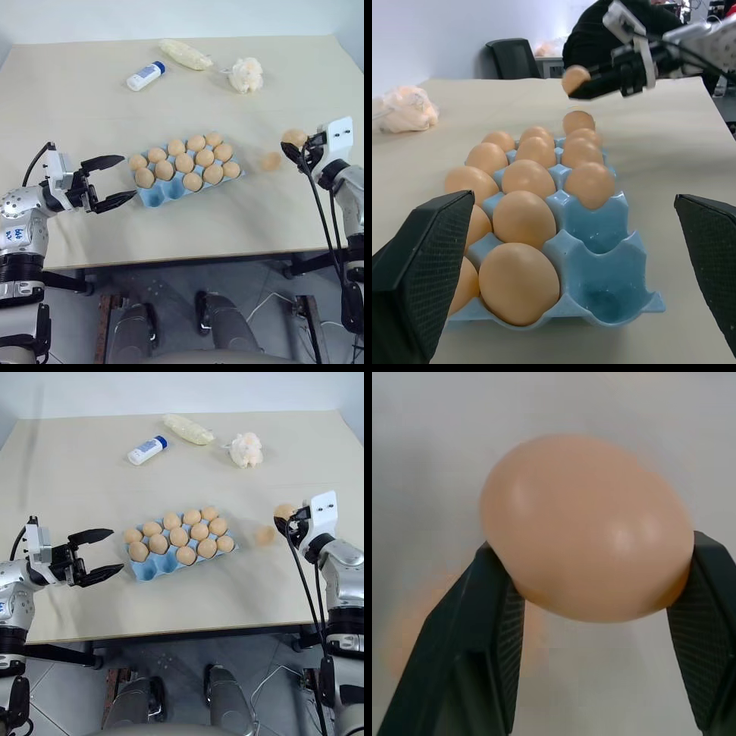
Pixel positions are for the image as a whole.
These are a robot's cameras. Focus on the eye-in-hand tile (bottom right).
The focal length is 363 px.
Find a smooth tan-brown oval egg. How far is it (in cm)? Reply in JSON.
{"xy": [588, 527], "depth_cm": 6.7}
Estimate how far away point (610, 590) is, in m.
0.067
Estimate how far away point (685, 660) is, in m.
0.076
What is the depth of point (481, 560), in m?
0.074
